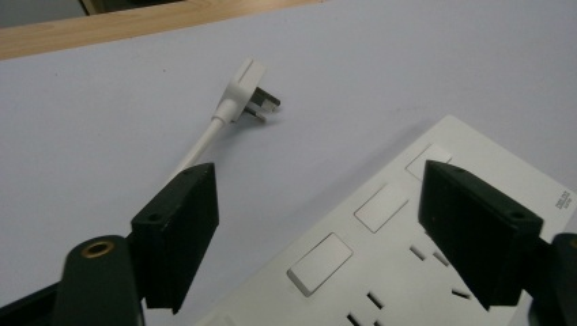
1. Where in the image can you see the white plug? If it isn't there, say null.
<242, 91>
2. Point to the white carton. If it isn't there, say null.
null
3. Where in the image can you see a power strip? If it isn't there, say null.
<423, 250>
